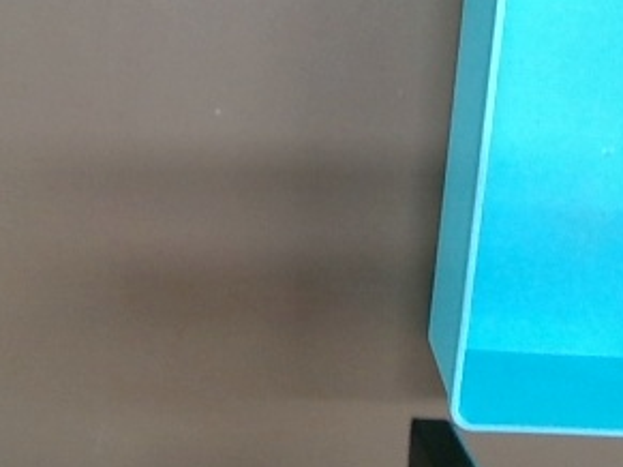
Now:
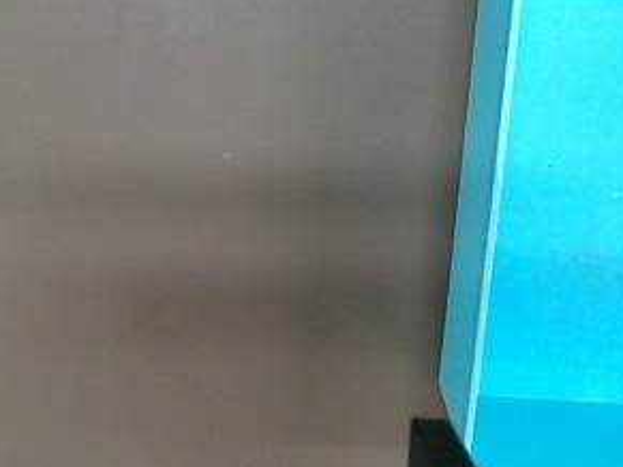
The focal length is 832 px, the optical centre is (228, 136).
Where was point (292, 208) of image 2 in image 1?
[282, 165]
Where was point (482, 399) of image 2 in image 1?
[471, 352]
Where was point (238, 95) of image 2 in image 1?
[228, 52]
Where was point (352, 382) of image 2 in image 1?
[342, 337]
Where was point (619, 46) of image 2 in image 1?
[609, 1]
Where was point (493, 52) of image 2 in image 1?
[483, 6]
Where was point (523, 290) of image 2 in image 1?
[512, 245]
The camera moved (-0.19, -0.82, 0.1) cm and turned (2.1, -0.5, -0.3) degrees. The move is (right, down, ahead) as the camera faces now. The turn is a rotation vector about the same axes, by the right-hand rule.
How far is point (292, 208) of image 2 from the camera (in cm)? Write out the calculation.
Match in image 1: (282, 165)
Lens distortion: small
Corrected for the turn = (282, 165) rotated by (-2.1, 0.5, 0.3) degrees = (289, 196)
Parallax in y = 196 − 208 = -12 px
Pixels from centre = 196 − 136 = 60 px
Depth = (focal length × move down − pixels from centre × move ahead) ÷ parallax = (832 × (-0.82) − 60 × 0.1) ÷ (-12) = (-682.24 − 6) ÷ (-12) = -688.24 ÷ (-12) = 57.4 cm
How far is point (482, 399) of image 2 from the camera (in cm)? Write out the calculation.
Match in image 1: (471, 352)
Lens distortion: small
Corrected for the turn = (471, 352) rotated by (-2.1, 0.5, 0.3) degrees = (480, 387)
Parallax in y = 387 − 399 = -12 px
Pixels from centre = 387 − 136 = 251 px
Depth = (focal length × move down − pixels from centre × move ahead) ÷ parallax = (832 × (-0.82) − 251 × 0.1) ÷ (-12) = (-682.24 − 25.1) ÷ (-12) = -707.34 ÷ (-12) = 58.9 cm
